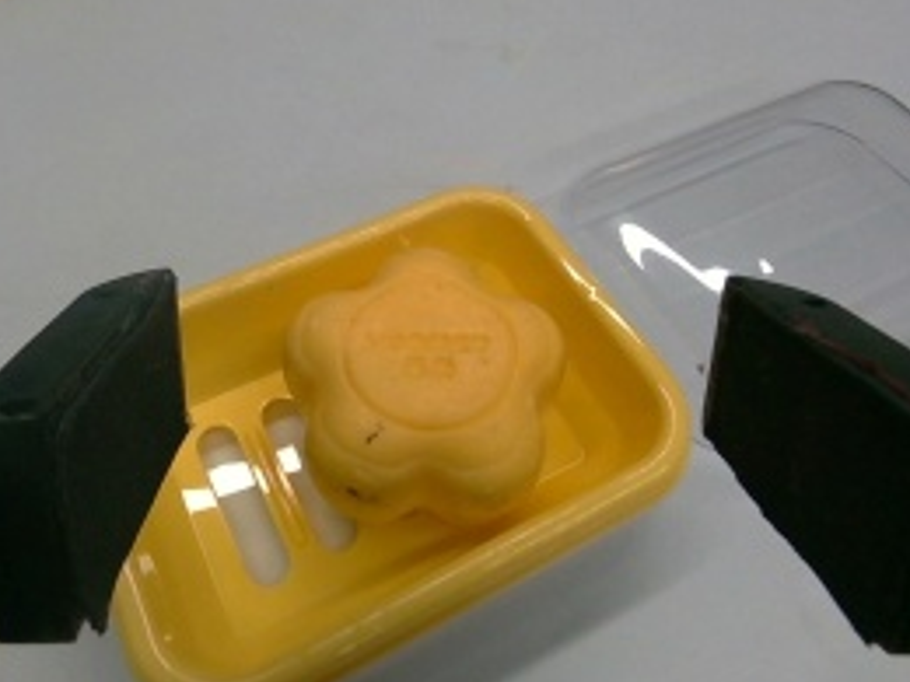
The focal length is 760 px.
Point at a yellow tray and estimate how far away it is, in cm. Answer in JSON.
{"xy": [253, 620], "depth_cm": 16.9}
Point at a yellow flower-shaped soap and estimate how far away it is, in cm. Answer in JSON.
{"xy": [425, 354], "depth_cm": 16.4}
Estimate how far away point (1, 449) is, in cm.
6.5
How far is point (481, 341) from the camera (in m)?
0.167
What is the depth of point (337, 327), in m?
0.169
